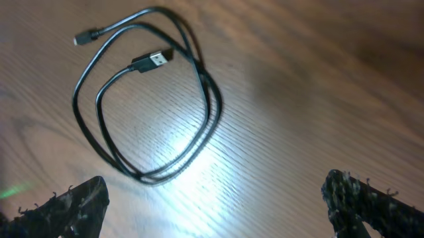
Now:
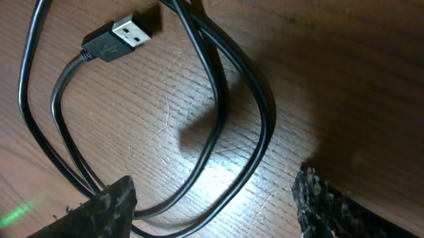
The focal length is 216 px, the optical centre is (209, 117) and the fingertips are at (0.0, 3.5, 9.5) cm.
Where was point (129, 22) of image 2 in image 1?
[159, 54]
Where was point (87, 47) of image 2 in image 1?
[133, 64]
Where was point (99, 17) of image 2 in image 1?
[140, 50]
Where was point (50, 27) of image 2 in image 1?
[109, 51]
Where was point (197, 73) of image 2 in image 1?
[187, 83]
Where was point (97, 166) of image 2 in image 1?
[115, 135]
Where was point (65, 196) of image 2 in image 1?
[82, 160]
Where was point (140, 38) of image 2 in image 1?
[162, 61]
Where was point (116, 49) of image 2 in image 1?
[148, 66]
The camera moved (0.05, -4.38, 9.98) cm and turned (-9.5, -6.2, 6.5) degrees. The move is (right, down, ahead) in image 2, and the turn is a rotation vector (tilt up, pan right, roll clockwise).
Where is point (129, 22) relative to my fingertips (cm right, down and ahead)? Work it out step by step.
Match in image 1: (159, 54)
Lens distortion: small
Without the rotation = (159, 54) rotated by (9.5, 6.2, -6.5) degrees = (172, 20)
Disparity in x = 172 - 129 = 43 px
Pixels from centre = 172 - 209 = -37 px
Depth = (focal length * move right - pixels from centre * move ahead) / disparity = (216 * 0.05 - (-37) * 9.98) / 43 = (10.8 - (-369.26)) / 43 = 380.06 / 43 = 8.8 cm
Right of the camera = (x - centre x) * depth / focal length = (129 - 209) * 8.8 / 216 = -3.3 cm
Down from the camera = (y - centre y) * depth / focal length = (22 - 117) * 8.8 / 216 = -3.9 cm
From the fingertips = (right, down, depth) - fingertips = (-3.3, -3.9, 8.8) - (0.0, 3.5, 9.5) = (-3.3, -7.4, -0.7) cm
Would closing now pinch that exact spot? no
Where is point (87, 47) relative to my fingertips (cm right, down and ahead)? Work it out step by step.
Match in image 1: (133, 64)
Lens distortion: small
Without the rotation = (133, 64) rotated by (9.5, 6.2, -6.5) degrees = (148, 35)
Disparity in x = 148 - 87 = 61 px
Pixels from centre = 148 - 209 = -61 px
Depth = (focal length * move right - pixels from centre * move ahead) / disparity = (216 * 0.05 - (-61) * 9.98) / 61 = (10.8 - (-608.78)) / 61 = 619.58 / 61 = 10.2 cm
Right of the camera ~ -5.9 cm
Down from the camera ~ -3.4 cm
From the fingertips = (right, down, depth) - fingertips = (-5.9, -3.4, 10.2) - (0.0, 3.5, 9.5) = (-5.9, -6.9, 0.7) cm
Would closing now pinch that exact spot? no
